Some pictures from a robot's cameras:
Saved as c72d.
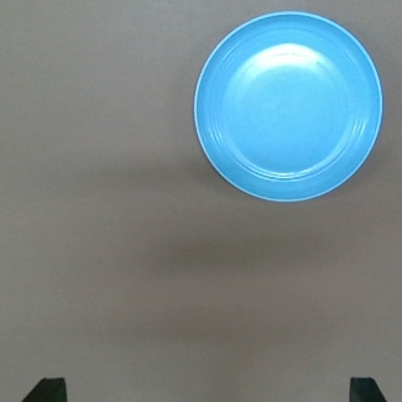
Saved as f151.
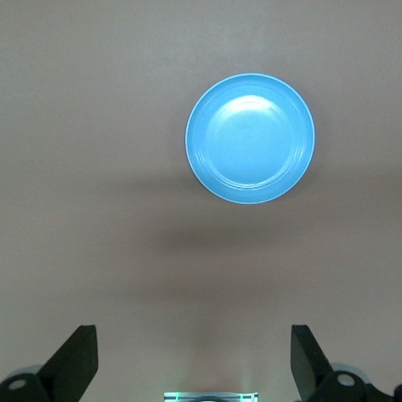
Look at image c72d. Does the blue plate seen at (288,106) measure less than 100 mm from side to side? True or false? false
